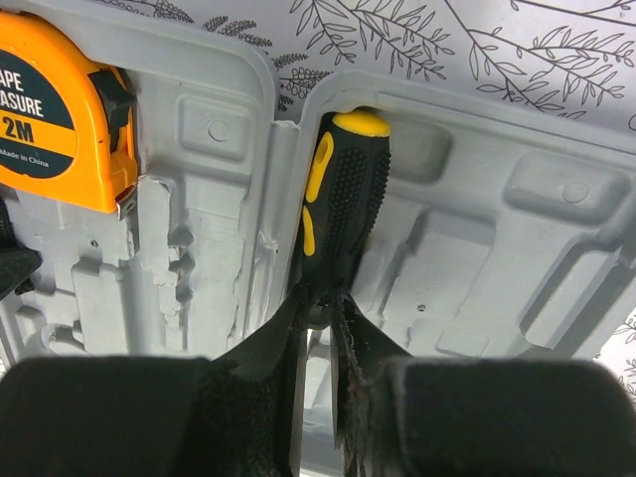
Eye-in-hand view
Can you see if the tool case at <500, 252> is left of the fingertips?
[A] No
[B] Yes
[A]
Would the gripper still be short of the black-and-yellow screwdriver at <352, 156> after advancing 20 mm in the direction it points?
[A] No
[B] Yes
[A]
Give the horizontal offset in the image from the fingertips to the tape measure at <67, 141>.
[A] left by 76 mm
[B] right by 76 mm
[A]
